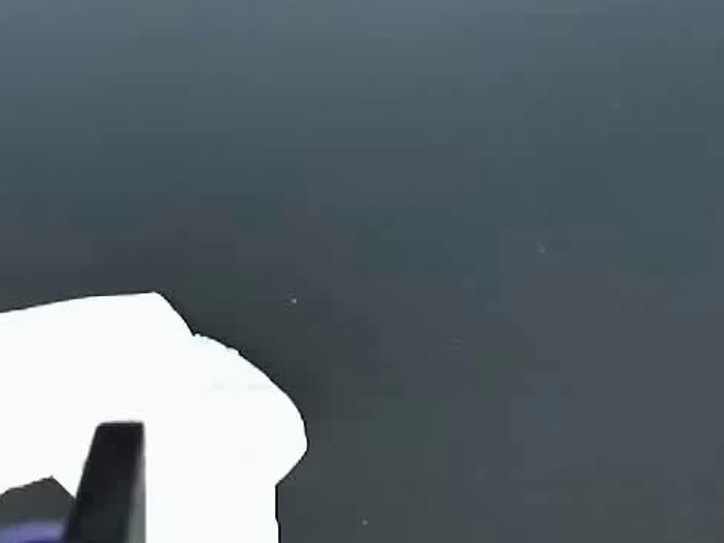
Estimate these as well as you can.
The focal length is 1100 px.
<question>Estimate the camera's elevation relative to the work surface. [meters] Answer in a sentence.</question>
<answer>It's 0.592 m up.</answer>
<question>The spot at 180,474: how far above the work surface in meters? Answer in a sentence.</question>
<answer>Its height is 0.023 m.</answer>
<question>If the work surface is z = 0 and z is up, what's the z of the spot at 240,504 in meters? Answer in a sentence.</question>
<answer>Its height is 0.018 m.</answer>
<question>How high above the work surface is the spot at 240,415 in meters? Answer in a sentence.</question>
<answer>Its height is 0.022 m.</answer>
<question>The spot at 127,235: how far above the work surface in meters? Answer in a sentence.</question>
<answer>Its height is 0.000 m.</answer>
